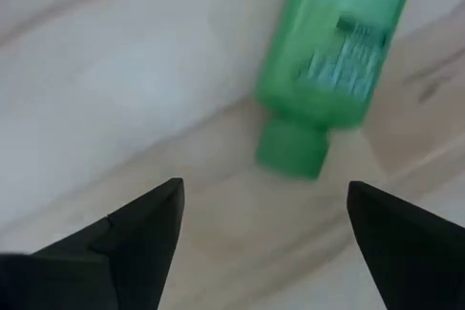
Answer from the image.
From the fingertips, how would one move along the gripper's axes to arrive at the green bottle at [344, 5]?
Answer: Right by 2.1 centimeters / up by 6.1 centimeters / forward by 0.4 centimeters
